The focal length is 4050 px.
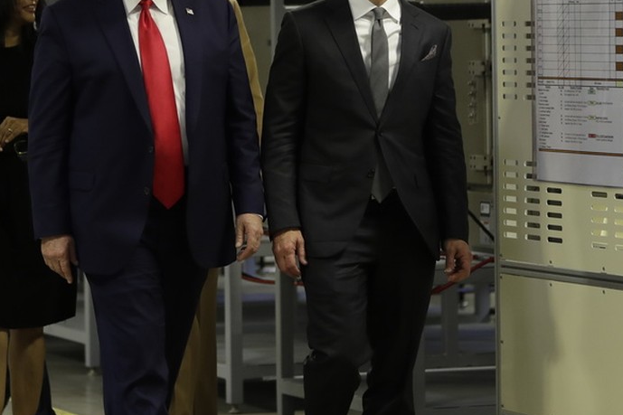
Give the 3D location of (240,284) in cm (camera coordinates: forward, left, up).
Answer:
(1533, 27, -29)

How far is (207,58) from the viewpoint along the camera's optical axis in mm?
10286

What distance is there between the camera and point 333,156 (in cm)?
1049

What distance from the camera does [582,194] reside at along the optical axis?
10761 mm

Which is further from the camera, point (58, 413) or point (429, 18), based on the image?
point (58, 413)

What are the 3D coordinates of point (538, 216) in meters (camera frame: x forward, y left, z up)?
(11.12, -0.62, -0.02)

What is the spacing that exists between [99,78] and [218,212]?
466 millimetres

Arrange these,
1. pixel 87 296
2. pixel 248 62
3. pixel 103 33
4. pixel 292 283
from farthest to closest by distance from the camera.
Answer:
pixel 87 296 → pixel 292 283 → pixel 248 62 → pixel 103 33

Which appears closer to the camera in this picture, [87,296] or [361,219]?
[361,219]

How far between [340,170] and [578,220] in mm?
733

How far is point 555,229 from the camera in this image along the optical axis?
36.1 feet

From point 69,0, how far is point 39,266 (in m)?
2.20

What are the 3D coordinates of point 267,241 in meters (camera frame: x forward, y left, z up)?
(17.39, 0.19, -0.15)

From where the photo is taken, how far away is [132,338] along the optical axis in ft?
33.0

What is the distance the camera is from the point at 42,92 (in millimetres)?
10192

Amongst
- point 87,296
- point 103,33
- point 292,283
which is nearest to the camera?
point 103,33

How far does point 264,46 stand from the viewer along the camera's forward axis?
15784 mm

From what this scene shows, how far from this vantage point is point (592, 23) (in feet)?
34.8

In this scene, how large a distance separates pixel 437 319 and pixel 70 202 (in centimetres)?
1028

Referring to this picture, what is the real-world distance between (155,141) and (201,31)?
0.34 metres

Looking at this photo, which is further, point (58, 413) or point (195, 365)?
point (58, 413)

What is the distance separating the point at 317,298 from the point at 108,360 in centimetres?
62

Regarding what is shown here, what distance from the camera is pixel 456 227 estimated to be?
10694mm
